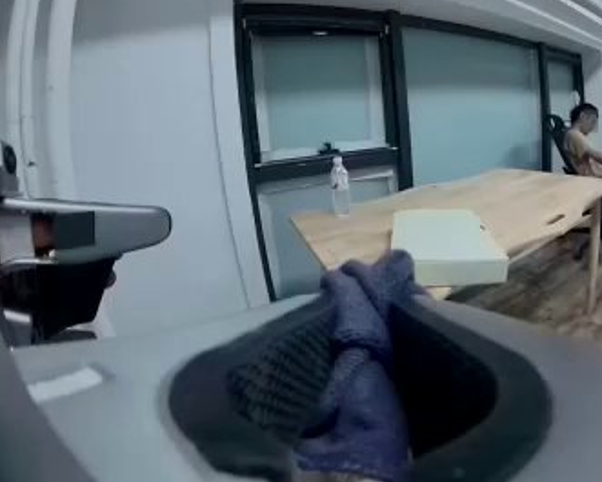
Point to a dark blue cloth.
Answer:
(361, 397)

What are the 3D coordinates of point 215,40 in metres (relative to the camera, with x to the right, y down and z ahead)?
(-0.387, -0.768, 0.926)

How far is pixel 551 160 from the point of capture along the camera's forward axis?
6.198 ft

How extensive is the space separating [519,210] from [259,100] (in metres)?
1.336

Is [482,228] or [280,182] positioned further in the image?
[280,182]

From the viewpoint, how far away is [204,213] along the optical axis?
3.831 ft

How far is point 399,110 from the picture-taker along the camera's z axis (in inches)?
55.59

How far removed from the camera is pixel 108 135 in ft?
3.227

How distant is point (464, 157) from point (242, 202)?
1608 millimetres

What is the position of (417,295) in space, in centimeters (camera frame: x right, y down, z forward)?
(4.5, 2.4, 10.7)

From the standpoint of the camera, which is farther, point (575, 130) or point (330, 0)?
point (575, 130)

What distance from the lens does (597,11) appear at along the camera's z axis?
0.930 metres

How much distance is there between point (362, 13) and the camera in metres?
1.200

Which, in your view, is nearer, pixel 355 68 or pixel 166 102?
pixel 166 102

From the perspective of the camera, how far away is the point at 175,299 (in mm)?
1268

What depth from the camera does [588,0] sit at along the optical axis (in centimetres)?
83.4

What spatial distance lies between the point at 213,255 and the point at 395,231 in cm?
82.6

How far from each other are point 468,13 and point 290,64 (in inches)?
48.85
